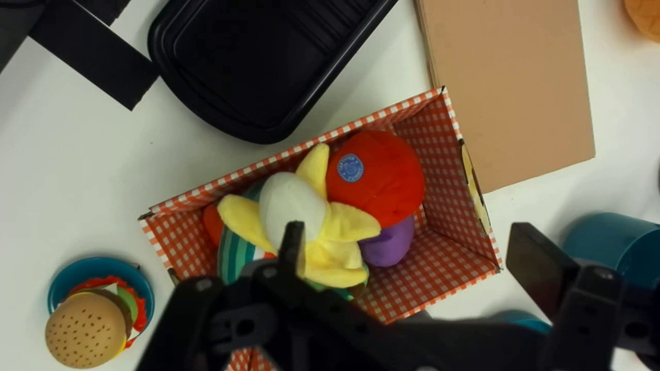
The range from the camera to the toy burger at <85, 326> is three hundred twenty-seven millimetres.
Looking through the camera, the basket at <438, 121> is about three hundred thirty-two millimetres away.
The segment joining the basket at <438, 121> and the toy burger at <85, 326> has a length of three hundred fifty-four millimetres.
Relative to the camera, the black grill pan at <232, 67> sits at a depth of three hundred sixty-nine millimetres.
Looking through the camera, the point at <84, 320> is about three hundred twenty-seven millimetres away.
